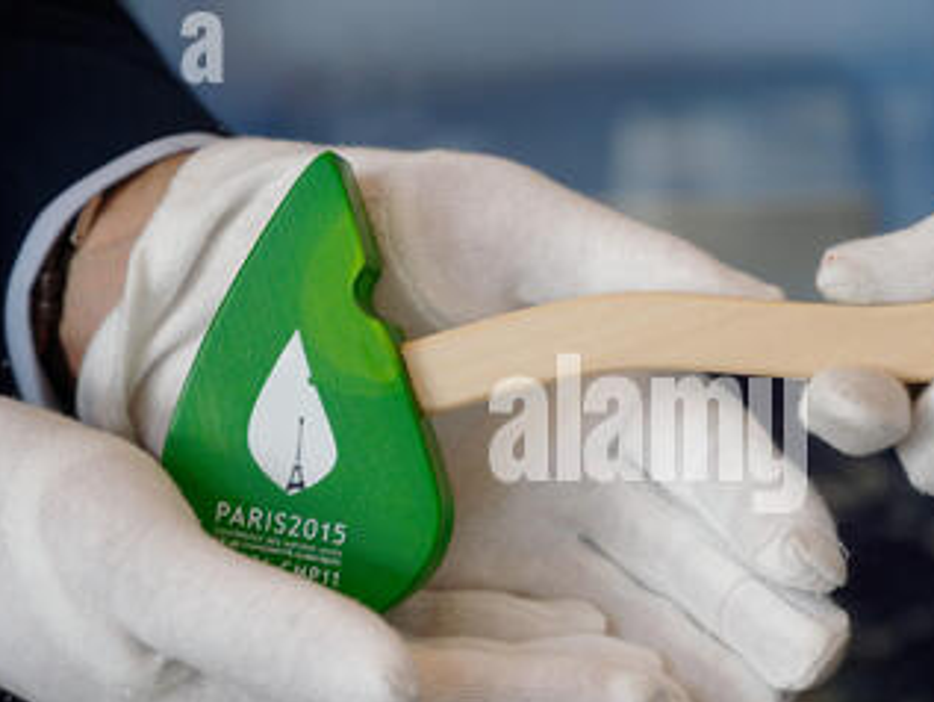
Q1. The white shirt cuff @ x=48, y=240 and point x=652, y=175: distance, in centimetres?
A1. 22.4

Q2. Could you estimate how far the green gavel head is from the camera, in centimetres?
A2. 57.3

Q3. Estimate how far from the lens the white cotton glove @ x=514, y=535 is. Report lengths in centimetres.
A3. 61.3

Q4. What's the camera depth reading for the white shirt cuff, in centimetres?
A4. 62.1

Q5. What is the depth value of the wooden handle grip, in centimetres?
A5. 54.0

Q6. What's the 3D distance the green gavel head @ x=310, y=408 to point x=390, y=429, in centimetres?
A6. 2.3

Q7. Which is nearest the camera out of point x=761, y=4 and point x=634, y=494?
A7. point x=634, y=494

